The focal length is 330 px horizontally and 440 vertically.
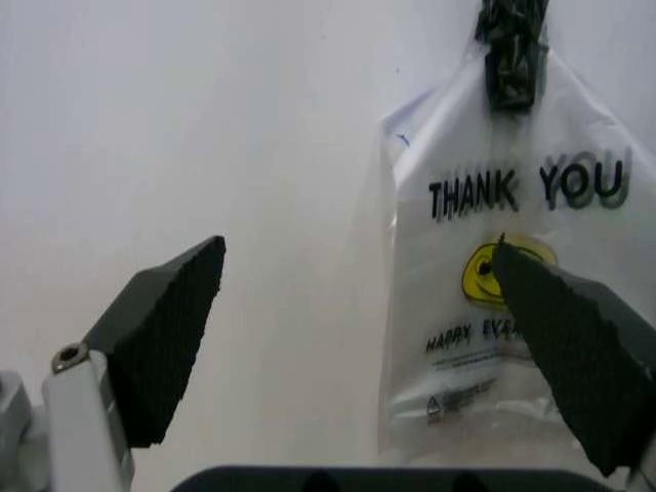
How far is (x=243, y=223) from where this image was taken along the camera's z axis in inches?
16.36

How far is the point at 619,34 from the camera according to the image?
40.3 cm

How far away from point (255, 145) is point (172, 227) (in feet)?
0.420

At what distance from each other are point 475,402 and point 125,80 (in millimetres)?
516

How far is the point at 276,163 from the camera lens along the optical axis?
40.4cm

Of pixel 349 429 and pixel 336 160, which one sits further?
pixel 349 429

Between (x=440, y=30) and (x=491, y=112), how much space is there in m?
0.093

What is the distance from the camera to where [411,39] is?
0.387 meters

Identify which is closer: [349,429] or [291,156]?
[291,156]

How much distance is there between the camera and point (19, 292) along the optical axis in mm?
410

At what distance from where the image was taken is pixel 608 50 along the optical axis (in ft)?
1.331

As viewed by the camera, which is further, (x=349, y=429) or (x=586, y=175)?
(x=349, y=429)

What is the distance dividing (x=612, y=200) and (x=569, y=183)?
44 millimetres

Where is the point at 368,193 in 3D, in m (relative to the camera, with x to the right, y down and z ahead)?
(0.053, -0.051, 0.420)

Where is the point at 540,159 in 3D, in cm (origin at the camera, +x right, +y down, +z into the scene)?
(25.1, -7.7, 39.0)

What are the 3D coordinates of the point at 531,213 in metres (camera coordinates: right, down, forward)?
(0.247, -0.030, 0.401)

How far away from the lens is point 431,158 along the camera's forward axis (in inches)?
13.83

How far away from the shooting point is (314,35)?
0.379m

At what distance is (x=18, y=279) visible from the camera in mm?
406

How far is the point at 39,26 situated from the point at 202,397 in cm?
37.2

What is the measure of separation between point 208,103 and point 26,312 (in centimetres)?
30.4
